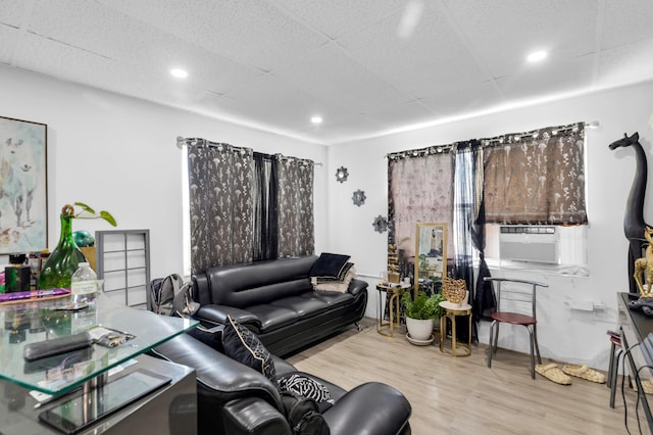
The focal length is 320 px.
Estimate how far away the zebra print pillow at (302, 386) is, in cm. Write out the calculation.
Endpoints: (277, 380), (333, 400)
Actual size ≈ 31.7 cm
Size in pixels = sqrt((333 - 277)^2 + (400 - 380)^2) = 59 px
Depth = focal length * actual size / size in pixels = 320 * 31.7 / 59 = 171.9 cm
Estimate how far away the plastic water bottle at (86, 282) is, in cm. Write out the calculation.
Endpoints: (85, 261), (85, 302)
Actual size ≈ 16.3 cm
Size in pixels = 302 - 261 = 41 px
Depth = focal length * actual size / size in pixels = 320 * 16.3 / 41 = 127.2 cm
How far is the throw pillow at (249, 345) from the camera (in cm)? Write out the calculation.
Endpoints: (228, 315), (277, 384)
Actual size ≈ 38.5 cm
Size in pixels = sqrt((277 - 228)^2 + (384 - 315)^2) = 85 px
Depth = focal length * actual size / size in pixels = 320 * 38.5 / 85 = 144.9 cm
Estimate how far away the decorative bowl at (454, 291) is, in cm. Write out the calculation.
Endpoints: (455, 278), (455, 304)
Actual size ≈ 27.7 cm
Size in pixels = 304 - 278 = 26 px
Depth = focal length * actual size / size in pixels = 320 * 27.7 / 26 = 340.9 cm
